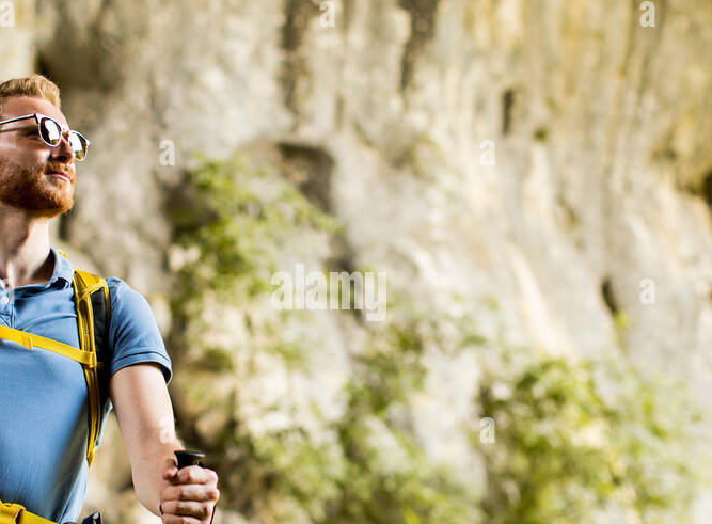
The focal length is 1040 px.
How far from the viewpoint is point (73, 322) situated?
185cm

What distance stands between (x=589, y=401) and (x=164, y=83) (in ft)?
11.9

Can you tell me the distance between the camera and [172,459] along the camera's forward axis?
1.73 meters

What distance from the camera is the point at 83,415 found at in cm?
180

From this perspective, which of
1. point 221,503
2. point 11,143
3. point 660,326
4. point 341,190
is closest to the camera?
point 11,143

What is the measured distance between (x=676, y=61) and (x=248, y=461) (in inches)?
253

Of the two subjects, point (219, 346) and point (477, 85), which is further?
point (477, 85)

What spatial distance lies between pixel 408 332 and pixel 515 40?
335cm

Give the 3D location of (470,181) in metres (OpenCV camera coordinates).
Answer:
(0.93, -0.64, 8.60)

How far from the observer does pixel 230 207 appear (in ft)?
22.4

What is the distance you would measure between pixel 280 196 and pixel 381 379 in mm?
1404

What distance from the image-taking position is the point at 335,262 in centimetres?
751

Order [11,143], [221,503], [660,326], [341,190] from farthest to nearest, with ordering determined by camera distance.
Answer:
[660,326], [341,190], [221,503], [11,143]

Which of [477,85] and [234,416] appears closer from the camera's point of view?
[234,416]

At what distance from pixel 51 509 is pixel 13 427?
0.16 m

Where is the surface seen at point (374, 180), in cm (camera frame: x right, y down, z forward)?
(14, -61, 805)

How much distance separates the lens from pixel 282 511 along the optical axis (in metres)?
5.93

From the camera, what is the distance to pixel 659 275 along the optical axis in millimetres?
9988

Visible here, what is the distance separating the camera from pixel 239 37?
773cm

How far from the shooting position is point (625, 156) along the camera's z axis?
33.7ft

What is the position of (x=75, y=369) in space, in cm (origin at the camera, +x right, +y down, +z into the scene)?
(-49, 19, 180)

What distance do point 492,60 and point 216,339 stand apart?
4.02 meters
